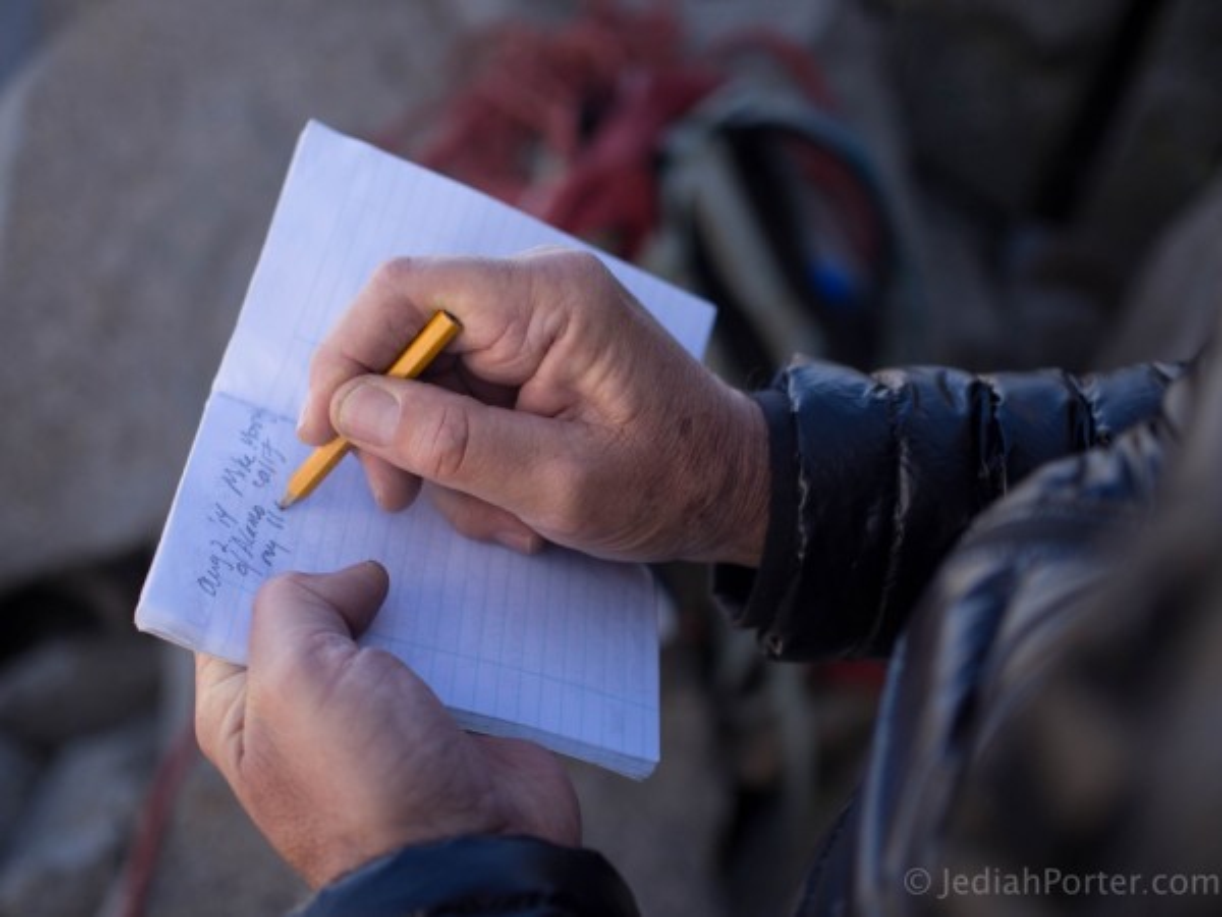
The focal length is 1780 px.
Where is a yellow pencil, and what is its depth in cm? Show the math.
Position in the image: (398, 369)
Edge pixels: (282, 508), (453, 316)
Apparent size = √((453 - 282)² + (508 - 316)²) = 257 px
True size ≈ 7.4 cm
Distance = focal length · true size / apparent size = 1780 · 7.4 / 257 = 51.3 cm
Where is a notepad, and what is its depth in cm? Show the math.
Position in the image: (442, 581)
Edge pixels: (271, 227), (638, 777)
Apparent size = √((638 - 271)² + (777 - 227)²) = 661 px
True size ≈ 19.5 cm
Distance = focal length · true size / apparent size = 1780 · 19.5 / 661 = 52.5 cm
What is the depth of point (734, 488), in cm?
54.4
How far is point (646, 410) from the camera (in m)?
0.527
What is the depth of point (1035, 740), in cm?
34.8
